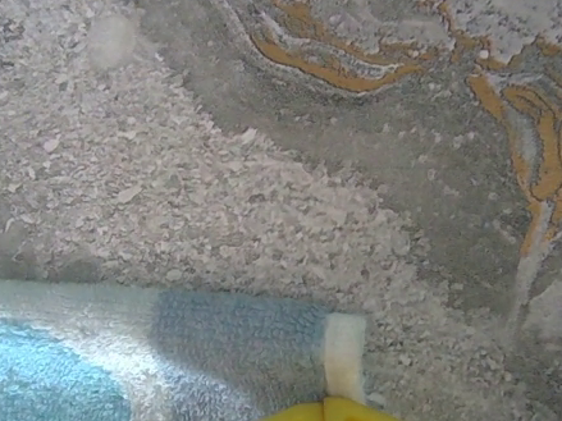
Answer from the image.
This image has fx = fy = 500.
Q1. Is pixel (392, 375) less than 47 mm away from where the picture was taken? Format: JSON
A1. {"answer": false}

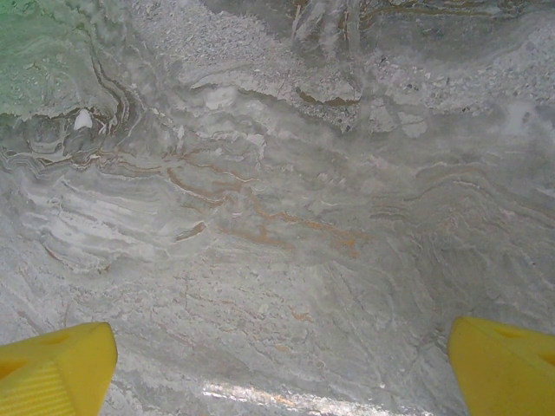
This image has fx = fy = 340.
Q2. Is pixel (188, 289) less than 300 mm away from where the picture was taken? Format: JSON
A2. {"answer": true}

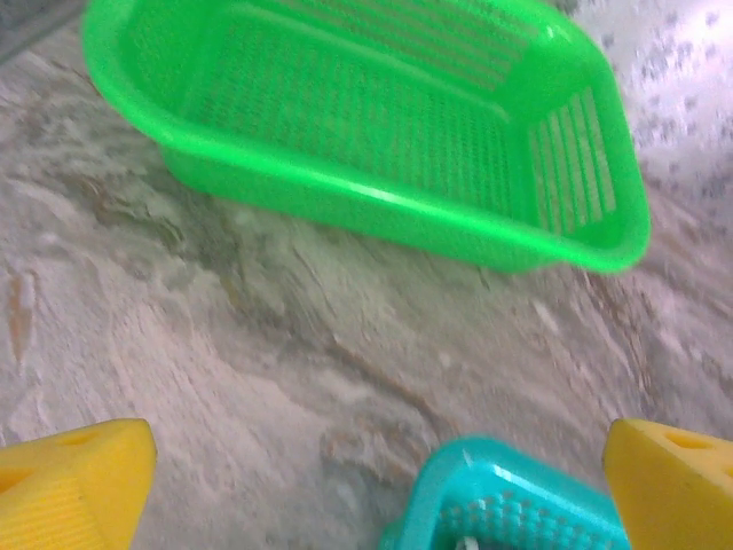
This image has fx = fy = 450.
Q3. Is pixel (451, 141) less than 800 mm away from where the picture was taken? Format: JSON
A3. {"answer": true}

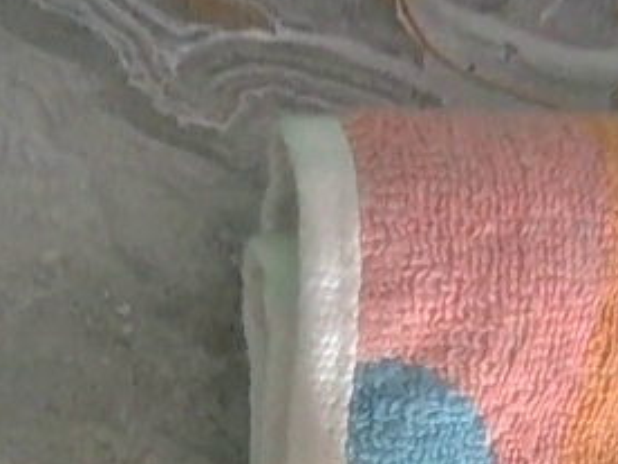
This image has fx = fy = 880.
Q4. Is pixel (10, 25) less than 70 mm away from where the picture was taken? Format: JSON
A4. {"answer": false}

